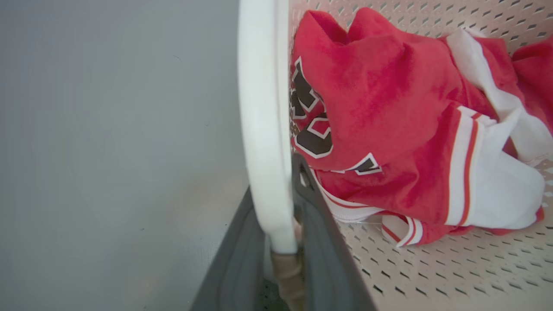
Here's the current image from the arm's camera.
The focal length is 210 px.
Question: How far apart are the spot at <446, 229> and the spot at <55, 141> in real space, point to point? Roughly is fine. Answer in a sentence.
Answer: The distance of the spot at <446, 229> from the spot at <55, 141> is about 22 inches.

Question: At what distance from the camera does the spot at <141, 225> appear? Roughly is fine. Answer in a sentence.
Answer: The depth of the spot at <141, 225> is 14 inches.

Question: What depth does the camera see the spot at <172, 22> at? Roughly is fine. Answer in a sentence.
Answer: Relative to the camera, the spot at <172, 22> sits at a depth of 15 inches.

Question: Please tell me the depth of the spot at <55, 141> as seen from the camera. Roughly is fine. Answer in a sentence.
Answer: The estimated depth of the spot at <55, 141> from the camera is 14 inches.

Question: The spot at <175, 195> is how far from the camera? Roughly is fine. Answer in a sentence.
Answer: The depth of the spot at <175, 195> is 14 inches.

